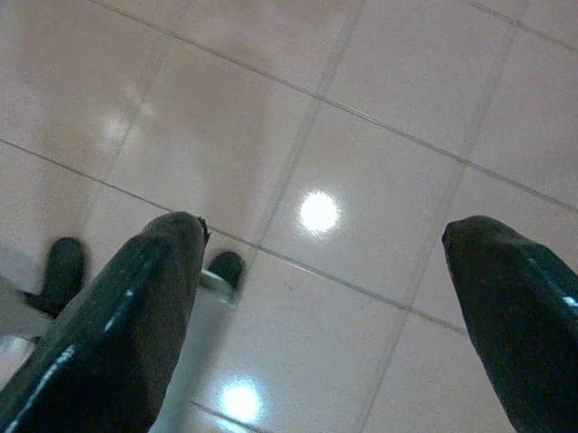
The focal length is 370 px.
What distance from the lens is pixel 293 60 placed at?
675 millimetres

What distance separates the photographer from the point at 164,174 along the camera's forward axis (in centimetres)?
63.3

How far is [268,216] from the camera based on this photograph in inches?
25.42

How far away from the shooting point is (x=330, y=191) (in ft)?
2.17

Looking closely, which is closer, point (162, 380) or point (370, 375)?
point (162, 380)

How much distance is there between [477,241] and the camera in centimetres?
8.4

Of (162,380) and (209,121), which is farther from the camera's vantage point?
(209,121)

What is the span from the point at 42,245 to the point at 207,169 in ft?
0.98

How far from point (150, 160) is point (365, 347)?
1.632ft

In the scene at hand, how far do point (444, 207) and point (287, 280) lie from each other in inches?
12.54

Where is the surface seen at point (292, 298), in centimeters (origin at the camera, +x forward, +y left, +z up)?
(63.8, -0.2, -15.0)

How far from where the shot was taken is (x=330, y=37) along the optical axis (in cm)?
68.6

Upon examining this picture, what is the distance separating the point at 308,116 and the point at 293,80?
7.2 centimetres

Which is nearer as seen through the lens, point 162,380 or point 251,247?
point 162,380

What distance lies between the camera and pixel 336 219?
2.151 ft

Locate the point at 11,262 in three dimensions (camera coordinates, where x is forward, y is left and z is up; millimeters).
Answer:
(597, 458, -84)

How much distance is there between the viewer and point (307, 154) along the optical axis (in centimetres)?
66.1

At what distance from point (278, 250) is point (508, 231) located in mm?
568

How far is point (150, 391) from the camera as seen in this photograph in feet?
0.23

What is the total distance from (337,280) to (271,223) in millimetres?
154

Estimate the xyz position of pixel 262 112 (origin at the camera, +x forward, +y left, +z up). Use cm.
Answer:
(66.0, 5.1, 17.9)
